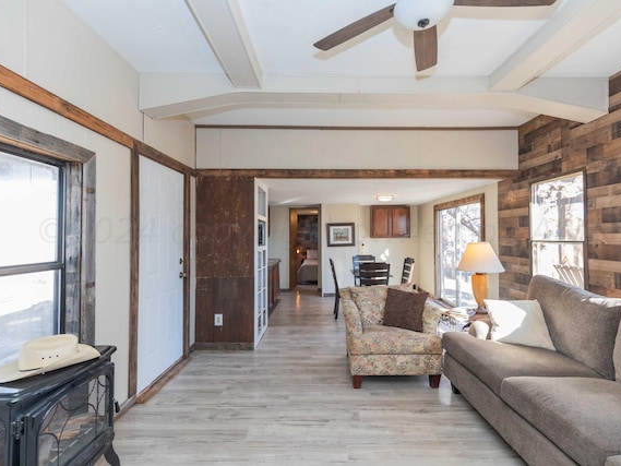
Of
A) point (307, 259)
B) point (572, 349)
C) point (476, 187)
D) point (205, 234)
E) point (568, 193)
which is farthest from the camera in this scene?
point (307, 259)

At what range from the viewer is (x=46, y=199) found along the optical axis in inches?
78.8

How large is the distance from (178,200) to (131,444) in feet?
7.47

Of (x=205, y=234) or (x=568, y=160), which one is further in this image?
(x=205, y=234)

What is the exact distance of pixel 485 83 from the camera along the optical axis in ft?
9.01

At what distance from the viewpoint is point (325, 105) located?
10.6 ft

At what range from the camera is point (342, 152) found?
404 centimetres

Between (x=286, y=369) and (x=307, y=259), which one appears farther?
(x=307, y=259)

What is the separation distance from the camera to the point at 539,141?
3625 mm

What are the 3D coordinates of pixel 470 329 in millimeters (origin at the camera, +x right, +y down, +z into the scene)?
(1402, 838, 2814)

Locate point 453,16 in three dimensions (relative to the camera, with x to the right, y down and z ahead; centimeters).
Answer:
(88, -133, 199)

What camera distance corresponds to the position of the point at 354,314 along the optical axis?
3144mm

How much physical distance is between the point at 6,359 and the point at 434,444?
2545 mm

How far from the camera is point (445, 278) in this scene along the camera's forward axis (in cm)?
633

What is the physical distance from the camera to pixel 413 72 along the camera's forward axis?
2.68 m

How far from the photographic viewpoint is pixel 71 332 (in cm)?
211

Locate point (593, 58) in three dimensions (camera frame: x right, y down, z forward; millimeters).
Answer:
(2157, -1332, 2435)

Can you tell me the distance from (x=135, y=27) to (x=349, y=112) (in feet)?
6.89

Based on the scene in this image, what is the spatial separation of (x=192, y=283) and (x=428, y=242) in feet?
16.7

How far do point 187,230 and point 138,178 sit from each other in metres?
1.11

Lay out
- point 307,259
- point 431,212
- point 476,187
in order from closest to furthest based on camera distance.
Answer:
point 476,187 < point 431,212 < point 307,259

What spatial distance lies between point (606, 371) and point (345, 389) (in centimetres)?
187
